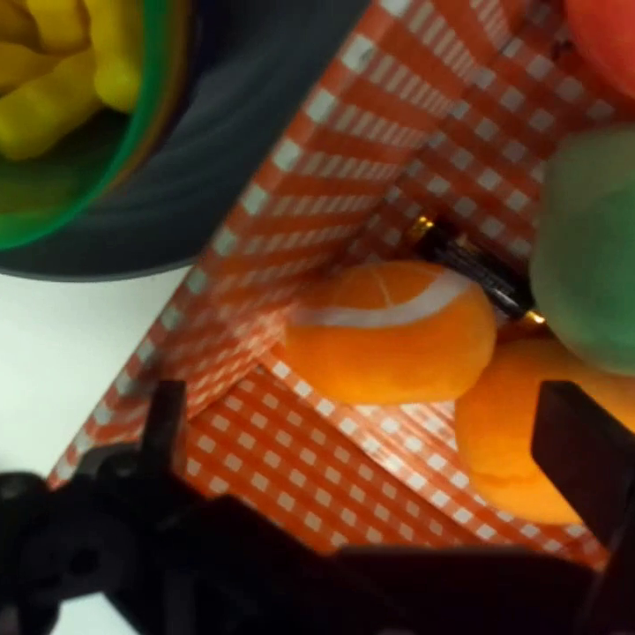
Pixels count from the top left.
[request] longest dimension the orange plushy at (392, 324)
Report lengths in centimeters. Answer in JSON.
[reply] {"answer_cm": 5.9}
